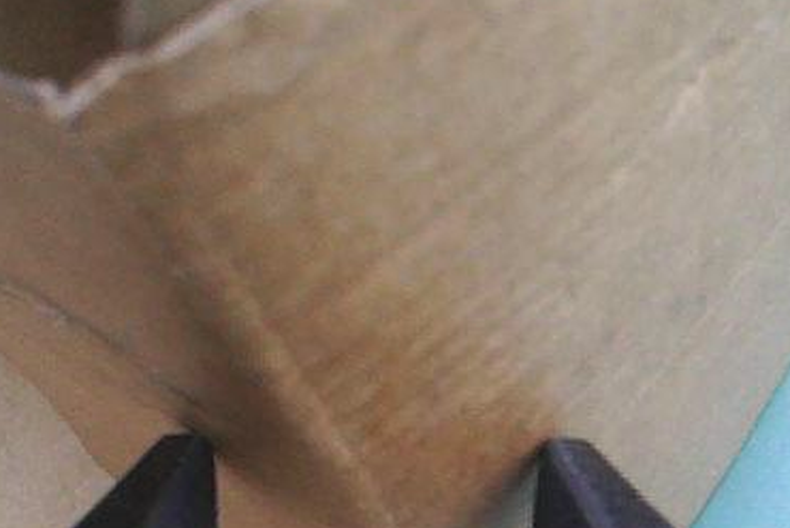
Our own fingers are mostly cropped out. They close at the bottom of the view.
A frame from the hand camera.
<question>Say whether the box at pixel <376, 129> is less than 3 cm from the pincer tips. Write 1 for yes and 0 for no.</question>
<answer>0</answer>
